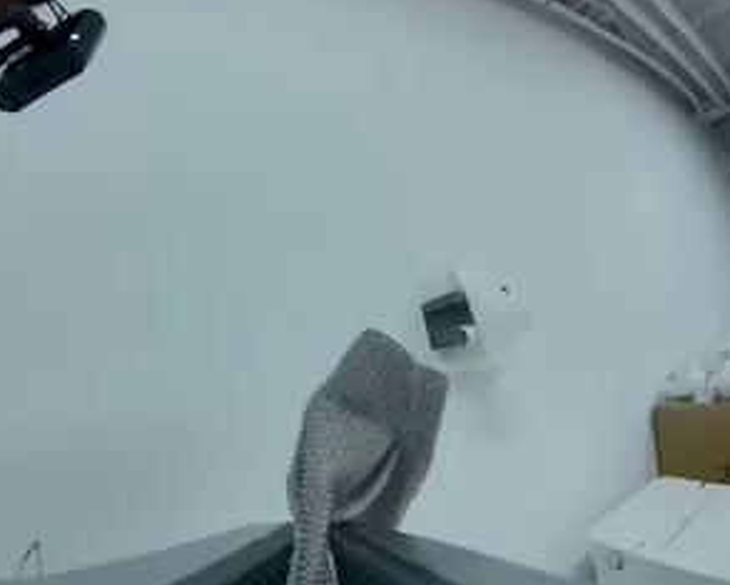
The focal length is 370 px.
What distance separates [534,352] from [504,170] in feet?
1.812

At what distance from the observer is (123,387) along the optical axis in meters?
0.535

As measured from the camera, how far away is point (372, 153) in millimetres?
915

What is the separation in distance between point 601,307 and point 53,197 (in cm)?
150.3

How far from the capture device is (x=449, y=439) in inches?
30.52

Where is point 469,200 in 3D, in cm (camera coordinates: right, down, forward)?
(28.3, -24.9, 101.4)

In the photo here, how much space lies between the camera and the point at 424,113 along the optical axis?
1050 millimetres

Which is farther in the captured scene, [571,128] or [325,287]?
[571,128]

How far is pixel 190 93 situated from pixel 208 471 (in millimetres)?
794

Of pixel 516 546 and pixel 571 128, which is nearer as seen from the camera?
pixel 516 546

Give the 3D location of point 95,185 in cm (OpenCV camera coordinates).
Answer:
(-50.6, -21.8, 60.9)

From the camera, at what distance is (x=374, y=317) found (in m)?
0.779

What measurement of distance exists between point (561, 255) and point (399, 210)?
58.8 centimetres

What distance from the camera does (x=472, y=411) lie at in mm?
821

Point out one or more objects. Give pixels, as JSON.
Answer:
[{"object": "cloth", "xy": [345, 494]}]

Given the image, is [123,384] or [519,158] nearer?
[123,384]

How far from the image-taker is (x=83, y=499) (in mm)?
450

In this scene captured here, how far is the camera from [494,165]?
1114mm
